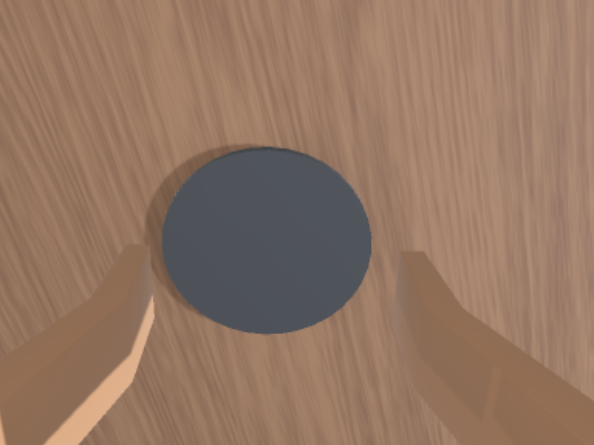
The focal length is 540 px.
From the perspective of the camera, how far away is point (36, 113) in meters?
0.202

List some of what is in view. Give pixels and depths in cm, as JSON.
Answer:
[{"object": "coaster", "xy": [266, 240], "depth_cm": 22.6}]

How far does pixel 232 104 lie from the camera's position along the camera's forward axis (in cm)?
20.3

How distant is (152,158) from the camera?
0.695ft

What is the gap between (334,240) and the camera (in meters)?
0.227

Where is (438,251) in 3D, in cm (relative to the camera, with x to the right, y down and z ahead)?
(5.9, 1.1, 23.6)

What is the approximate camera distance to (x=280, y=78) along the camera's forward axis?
19.9 centimetres

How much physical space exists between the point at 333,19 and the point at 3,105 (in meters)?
0.130

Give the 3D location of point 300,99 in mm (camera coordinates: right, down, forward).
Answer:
(1, -47, 203)

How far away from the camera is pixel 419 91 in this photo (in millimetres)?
204

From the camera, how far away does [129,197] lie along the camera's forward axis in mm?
219

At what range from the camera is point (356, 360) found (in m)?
0.261
